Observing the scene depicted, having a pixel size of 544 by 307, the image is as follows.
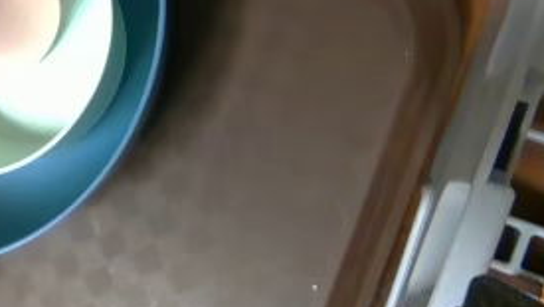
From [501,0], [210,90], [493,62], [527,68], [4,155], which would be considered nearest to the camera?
[527,68]

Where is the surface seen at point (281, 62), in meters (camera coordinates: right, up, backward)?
(0.003, 0.038, -0.275)

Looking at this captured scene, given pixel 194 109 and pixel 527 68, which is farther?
pixel 194 109

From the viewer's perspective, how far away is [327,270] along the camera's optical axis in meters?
0.267

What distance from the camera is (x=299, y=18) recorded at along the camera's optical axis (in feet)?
0.904

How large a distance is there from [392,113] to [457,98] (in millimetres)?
24

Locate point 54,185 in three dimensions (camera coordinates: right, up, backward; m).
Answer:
(-0.095, -0.015, -0.274)

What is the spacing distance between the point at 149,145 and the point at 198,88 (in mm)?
34

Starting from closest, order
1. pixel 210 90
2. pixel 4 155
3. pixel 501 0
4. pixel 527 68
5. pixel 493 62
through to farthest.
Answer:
1. pixel 527 68
2. pixel 493 62
3. pixel 501 0
4. pixel 4 155
5. pixel 210 90

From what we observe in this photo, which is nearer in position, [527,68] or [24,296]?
[527,68]

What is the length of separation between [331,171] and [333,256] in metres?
0.033

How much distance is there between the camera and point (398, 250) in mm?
259

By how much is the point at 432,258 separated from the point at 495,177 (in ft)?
0.096

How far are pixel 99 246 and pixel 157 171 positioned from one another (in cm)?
4.3

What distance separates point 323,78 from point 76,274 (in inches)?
5.44

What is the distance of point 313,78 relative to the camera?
0.895ft

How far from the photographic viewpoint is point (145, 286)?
0.278 metres

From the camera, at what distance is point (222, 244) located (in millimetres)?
274

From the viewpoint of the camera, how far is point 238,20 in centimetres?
28.0

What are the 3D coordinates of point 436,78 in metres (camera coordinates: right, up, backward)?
(0.061, 0.029, -0.262)

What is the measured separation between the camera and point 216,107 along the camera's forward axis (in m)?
0.278

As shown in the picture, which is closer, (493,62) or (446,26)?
(493,62)

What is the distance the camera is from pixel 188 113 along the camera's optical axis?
0.919 ft
